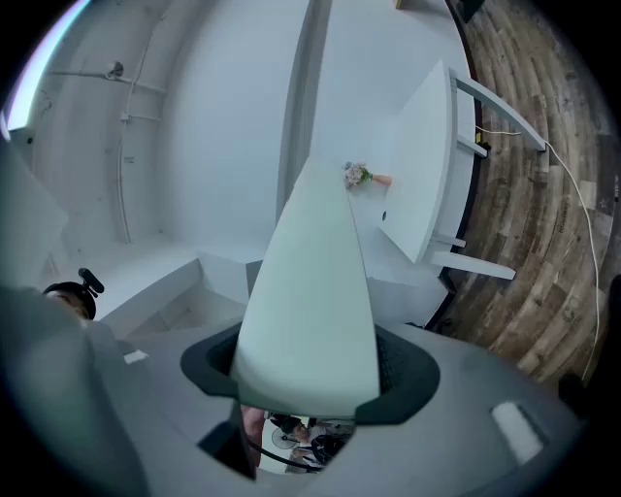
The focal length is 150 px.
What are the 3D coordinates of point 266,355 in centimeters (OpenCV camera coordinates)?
(-2.3, 5.7, 6.4)

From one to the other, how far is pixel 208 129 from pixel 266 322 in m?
1.47

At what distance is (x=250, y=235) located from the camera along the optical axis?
1.08 metres

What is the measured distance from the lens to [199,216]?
3.736 ft

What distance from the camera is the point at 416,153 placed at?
499 mm

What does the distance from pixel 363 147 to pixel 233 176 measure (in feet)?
3.07

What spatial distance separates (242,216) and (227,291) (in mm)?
651

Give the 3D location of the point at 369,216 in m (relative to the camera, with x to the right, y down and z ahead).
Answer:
(0.426, -0.213, 1.013)

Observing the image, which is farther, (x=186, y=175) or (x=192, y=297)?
(x=192, y=297)

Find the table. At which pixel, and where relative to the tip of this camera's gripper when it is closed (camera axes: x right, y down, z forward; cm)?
(426, 165), offset (44.4, -35.8, 32.0)

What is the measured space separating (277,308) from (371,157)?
1.08 metres

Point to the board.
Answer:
[316, 291]

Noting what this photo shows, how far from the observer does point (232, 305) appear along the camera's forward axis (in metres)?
1.60

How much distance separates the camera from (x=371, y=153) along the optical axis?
84.6 cm

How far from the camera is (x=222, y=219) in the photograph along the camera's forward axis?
43.05 inches

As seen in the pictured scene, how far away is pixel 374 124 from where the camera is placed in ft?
2.51

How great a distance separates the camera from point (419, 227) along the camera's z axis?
0.46 metres

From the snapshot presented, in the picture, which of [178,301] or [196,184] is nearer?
[196,184]
